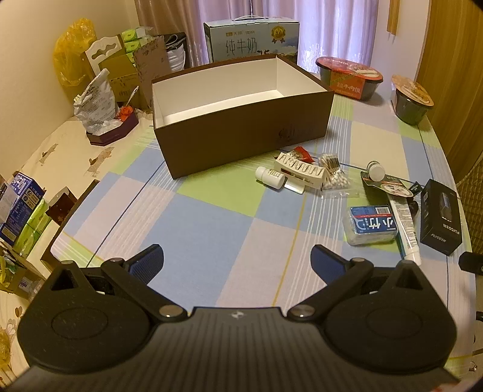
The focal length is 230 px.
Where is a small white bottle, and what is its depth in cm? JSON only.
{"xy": [270, 177], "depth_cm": 37.5}
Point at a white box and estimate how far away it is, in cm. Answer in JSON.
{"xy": [245, 36], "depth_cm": 52.7}
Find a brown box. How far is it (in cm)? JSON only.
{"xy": [223, 112], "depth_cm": 34.3}
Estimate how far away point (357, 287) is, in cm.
7.4
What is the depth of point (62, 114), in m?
1.245
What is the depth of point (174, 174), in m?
0.406
